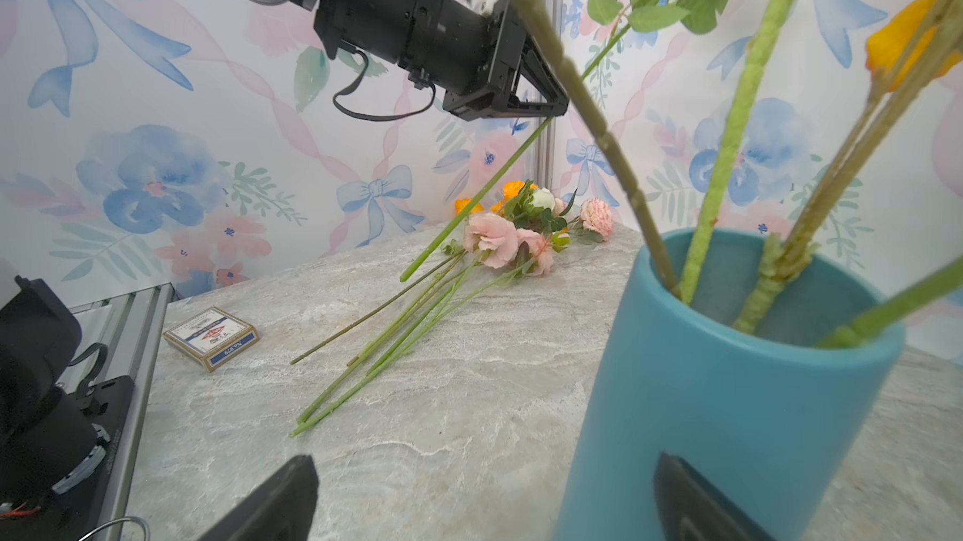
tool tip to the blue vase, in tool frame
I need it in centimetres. 7.5 cm right, then 1.3 cm up, then 0.9 cm forward
